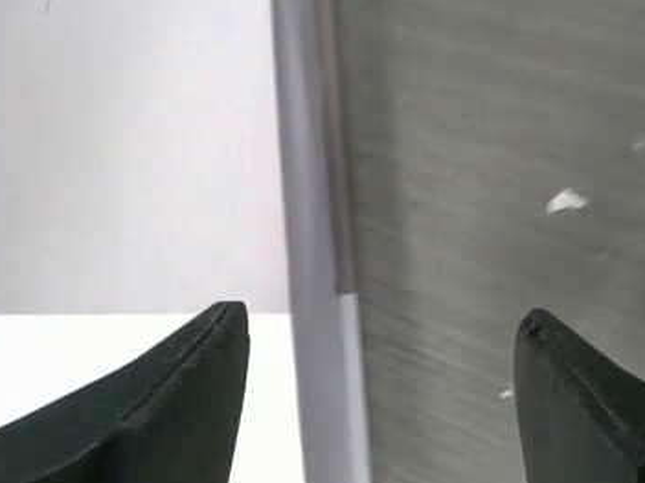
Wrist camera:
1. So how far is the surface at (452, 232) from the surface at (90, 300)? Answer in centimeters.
About 12.6 cm
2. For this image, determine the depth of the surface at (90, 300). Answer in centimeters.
About 28.1 cm
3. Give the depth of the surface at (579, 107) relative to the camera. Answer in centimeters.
About 22.9 cm
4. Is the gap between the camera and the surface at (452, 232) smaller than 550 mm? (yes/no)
Yes
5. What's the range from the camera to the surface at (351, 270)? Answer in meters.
About 0.273 m
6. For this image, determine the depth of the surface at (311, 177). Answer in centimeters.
About 25.1 cm
